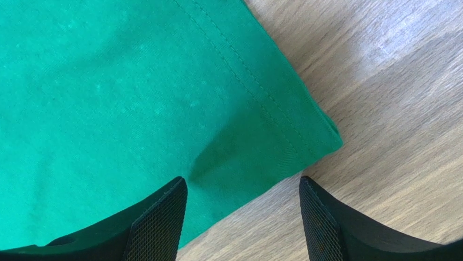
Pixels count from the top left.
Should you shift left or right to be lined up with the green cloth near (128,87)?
left

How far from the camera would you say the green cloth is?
~0.144 m

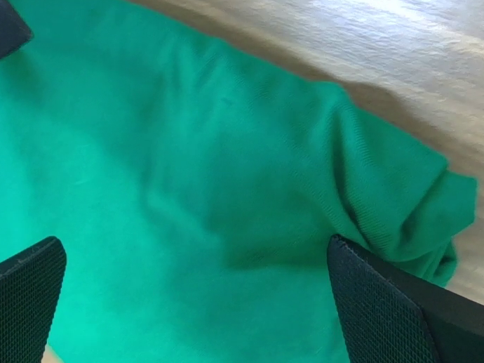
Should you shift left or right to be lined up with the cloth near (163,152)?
left

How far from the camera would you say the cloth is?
~0.187 m

